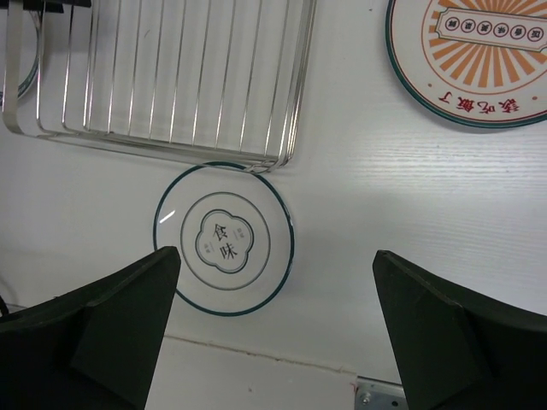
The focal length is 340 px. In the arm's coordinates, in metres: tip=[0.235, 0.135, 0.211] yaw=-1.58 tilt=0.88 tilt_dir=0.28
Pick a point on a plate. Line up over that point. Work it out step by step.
Plate: pixel (226, 219)
Where the gripper would land: (341, 224)
Error right in the picture ~ -0.134 m
Error up in the picture ~ 0.003 m
Picture right, in the arm's axes = (cos(yaw), sin(yaw)) = (cos(-1.58), sin(-1.58)) = (-0.009, -1.000)
Picture up, in the arm's axes = (-sin(yaw), cos(yaw)) = (1.000, -0.009)
Move = error right * picture right + error up * picture up = -0.134 * (-0.009, -1.000) + 0.003 * (1.000, -0.009) = (0.004, 0.134) m
Goal = tip + move = (0.235, 0.135) + (0.004, 0.134) = (0.239, 0.269) m
Length of the move = sqrt(0.004**2 + 0.134**2) = 0.134 m
Already lined up (within 0.02 m)? 0.134 >= 0.02, so no
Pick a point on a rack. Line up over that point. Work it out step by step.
Rack: pixel (194, 81)
Where the gripper would land: (341, 224)
Error right in the picture ~ -0.172 m
Error up in the picture ~ 0.166 m
Picture right, in the arm's axes = (cos(yaw), sin(yaw)) = (cos(-1.58), sin(-1.58)) = (-0.009, -1.000)
Picture up, in the arm's axes = (-sin(yaw), cos(yaw)) = (1.000, -0.009)
Move = error right * picture right + error up * picture up = -0.172 * (-0.009, -1.000) + 0.166 * (1.000, -0.009) = (0.168, 0.171) m
Goal = tip + move = (0.235, 0.135) + (0.168, 0.171) = (0.403, 0.306) m
Length of the move = sqrt(0.168**2 + 0.171**2) = 0.240 m
Already lined up (within 0.02 m)? 0.240 >= 0.02, so no
